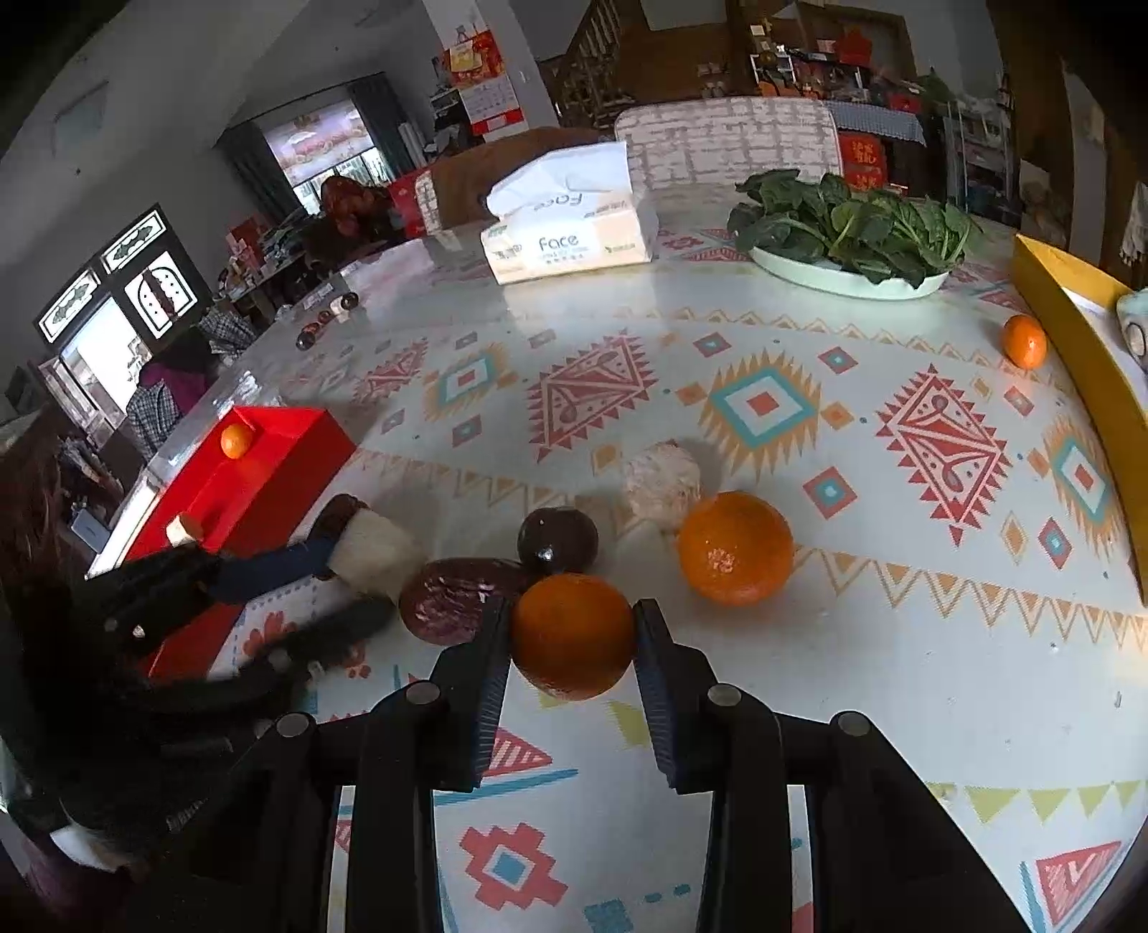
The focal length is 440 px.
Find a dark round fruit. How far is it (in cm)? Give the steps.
Location: (556, 539)
Edges: (518, 542), (598, 538)
Size in pixels = sqrt((598 - 518)^2 + (542 - 538)^2) = 80 px
True size: about 2.8 cm
Distance from the camera = focal length * true size / size in pixels = 440 * 2.8 / 80 = 15.4 cm
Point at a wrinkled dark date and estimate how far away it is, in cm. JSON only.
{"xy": [444, 597], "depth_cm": 13.8}
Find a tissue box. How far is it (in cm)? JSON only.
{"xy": [575, 231], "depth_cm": 30.4}
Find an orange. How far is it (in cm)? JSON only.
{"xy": [572, 626], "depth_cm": 10.4}
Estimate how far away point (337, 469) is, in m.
0.260
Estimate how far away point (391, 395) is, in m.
0.302
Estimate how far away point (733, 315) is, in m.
0.238
